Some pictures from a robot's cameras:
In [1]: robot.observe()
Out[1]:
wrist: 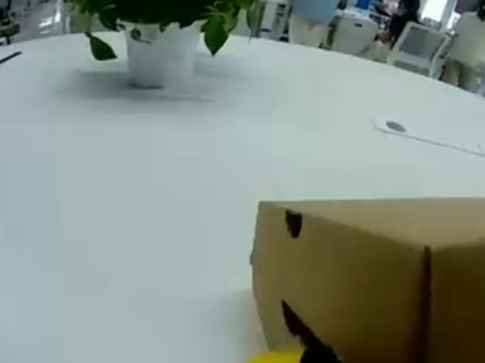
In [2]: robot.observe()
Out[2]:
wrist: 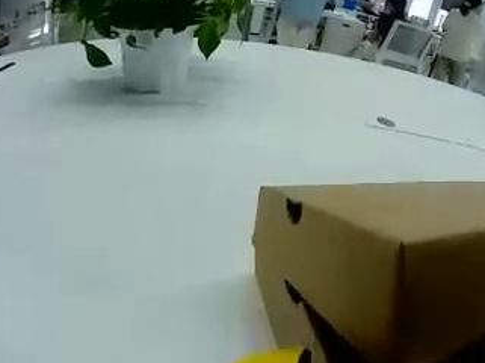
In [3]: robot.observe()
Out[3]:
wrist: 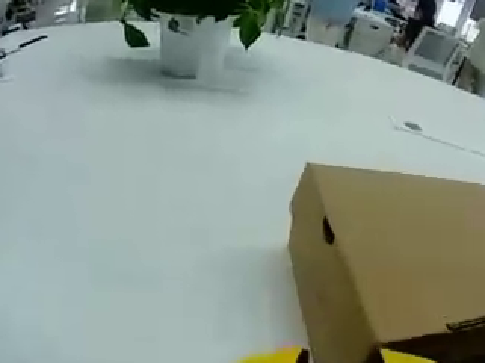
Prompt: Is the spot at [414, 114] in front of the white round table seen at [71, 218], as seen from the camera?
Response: No

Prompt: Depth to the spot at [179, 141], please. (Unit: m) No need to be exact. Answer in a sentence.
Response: It's roughly 0.42 metres from the lens.

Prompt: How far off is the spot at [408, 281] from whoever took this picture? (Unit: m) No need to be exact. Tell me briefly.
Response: Roughly 0.13 metres from the viewpoint.

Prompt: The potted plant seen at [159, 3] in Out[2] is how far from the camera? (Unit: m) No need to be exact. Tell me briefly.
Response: Somewhere near 0.45 metres.

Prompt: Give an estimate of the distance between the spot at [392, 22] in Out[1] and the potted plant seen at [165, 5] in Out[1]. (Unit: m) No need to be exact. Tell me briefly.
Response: About 2.58 metres.

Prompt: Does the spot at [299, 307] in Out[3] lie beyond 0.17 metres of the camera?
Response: Yes

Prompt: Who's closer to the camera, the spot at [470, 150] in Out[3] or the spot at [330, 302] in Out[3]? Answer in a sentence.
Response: The closer one is the spot at [330, 302] in Out[3].

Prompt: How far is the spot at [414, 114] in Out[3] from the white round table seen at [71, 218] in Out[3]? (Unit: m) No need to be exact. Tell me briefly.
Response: roughly 0.68 metres

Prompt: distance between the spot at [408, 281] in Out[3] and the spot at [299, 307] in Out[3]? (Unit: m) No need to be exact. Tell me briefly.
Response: roughly 0.12 metres

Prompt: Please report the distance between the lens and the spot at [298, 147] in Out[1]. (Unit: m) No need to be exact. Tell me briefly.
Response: About 0.44 metres.

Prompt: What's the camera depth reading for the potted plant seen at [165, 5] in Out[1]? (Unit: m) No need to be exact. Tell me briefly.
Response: 0.44 metres, roughly.

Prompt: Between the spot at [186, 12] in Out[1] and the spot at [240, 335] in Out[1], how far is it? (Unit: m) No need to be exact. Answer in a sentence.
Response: I get 0.48 metres.

